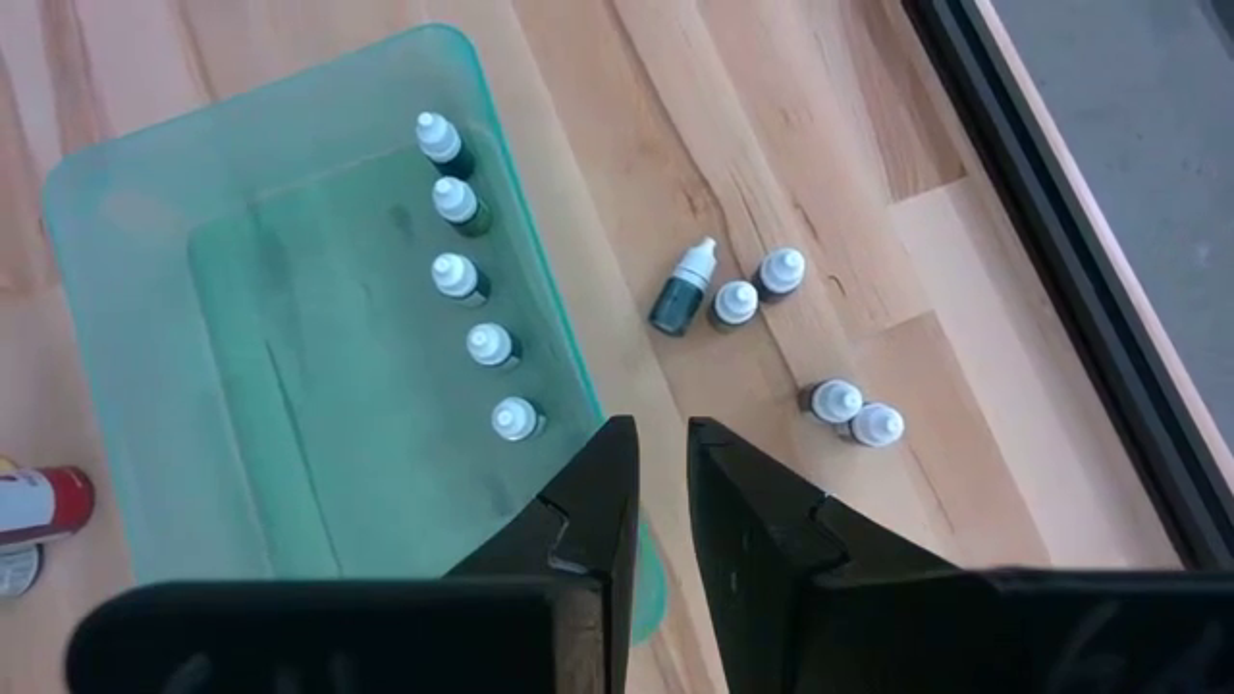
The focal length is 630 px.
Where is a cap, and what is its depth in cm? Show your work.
Pixel: (438, 137)
Edge pixels: (438, 114), (438, 162)
Size in pixels = 162 - 114 = 48 px
Real size ~ 2.1 cm
Distance from the camera = focal length * real size / size in pixels = 630 * 2.1 / 48 = 27.6 cm
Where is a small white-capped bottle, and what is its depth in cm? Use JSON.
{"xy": [459, 280], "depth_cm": 27.1}
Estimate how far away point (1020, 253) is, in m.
0.298
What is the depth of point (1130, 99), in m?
1.195
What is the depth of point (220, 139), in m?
0.322
